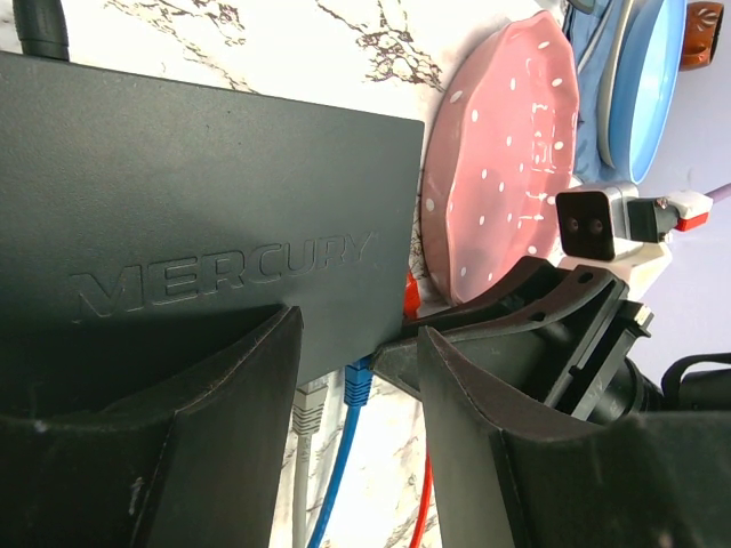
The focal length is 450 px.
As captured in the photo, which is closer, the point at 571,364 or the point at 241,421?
the point at 241,421

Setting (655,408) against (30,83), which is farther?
(655,408)

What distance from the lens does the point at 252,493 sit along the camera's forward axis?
107 millimetres

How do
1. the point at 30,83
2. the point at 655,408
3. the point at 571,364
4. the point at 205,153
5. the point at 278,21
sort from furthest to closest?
the point at 655,408 → the point at 571,364 → the point at 278,21 → the point at 205,153 → the point at 30,83

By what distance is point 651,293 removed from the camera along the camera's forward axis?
0.678 meters

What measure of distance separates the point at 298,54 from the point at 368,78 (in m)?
0.039

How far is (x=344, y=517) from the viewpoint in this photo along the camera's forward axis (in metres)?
0.263

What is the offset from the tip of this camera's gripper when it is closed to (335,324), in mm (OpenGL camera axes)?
(-6, 1, -23)

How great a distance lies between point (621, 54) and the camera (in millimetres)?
410

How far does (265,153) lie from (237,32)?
0.145ft

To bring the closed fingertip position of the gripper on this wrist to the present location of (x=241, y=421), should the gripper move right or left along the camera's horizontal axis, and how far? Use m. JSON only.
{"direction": "left", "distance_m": 0.022}

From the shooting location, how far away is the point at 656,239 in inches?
9.25

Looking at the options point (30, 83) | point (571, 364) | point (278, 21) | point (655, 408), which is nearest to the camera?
point (30, 83)

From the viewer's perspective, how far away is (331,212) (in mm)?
154

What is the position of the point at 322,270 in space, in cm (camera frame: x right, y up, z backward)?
(-1.6, 0.3, -15.8)

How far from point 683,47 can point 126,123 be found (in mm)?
718

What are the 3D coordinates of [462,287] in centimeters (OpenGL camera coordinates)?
(6.0, -0.5, -28.7)

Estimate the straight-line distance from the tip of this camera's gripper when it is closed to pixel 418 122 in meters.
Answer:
0.091

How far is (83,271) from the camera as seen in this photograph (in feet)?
0.323

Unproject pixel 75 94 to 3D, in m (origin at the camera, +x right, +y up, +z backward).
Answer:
(-0.059, 0.037, -0.089)

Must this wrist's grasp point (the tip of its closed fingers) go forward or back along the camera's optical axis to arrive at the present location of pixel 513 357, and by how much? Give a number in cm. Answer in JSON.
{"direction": "forward", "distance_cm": 6.1}

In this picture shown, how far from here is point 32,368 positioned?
9.6 cm

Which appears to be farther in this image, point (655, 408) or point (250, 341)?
point (655, 408)

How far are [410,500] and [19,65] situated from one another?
0.336 metres

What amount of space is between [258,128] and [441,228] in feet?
0.415

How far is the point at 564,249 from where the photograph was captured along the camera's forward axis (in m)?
0.275

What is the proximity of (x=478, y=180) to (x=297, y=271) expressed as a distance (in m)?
0.158
